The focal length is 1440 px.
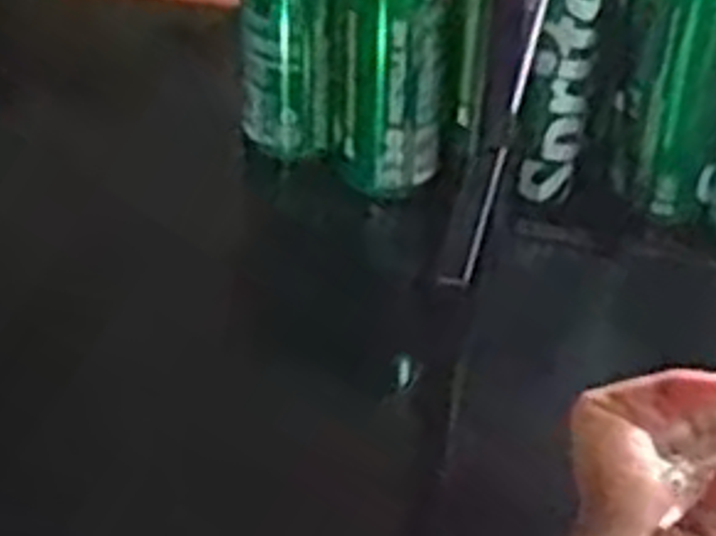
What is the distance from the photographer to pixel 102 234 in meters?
0.846

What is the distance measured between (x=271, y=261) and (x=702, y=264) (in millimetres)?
245

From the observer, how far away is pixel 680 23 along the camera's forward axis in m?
0.641

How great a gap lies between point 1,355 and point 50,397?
0.121ft

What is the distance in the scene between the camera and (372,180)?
70.3 centimetres

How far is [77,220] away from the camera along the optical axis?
2.754 ft

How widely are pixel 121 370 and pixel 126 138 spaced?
133mm

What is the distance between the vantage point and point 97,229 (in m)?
0.845

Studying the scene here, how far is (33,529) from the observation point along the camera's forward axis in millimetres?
834

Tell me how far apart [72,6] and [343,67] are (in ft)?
0.674

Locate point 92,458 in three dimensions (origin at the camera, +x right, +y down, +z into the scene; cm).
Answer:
(-15.2, 11.0, 85.0)

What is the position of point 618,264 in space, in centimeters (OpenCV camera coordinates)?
(13.3, -0.2, 72.6)

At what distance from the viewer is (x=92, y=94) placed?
827mm

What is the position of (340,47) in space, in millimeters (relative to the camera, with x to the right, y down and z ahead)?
(-7, -102, 680)

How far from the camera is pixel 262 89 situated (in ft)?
2.328

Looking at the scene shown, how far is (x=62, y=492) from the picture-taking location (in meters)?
0.841
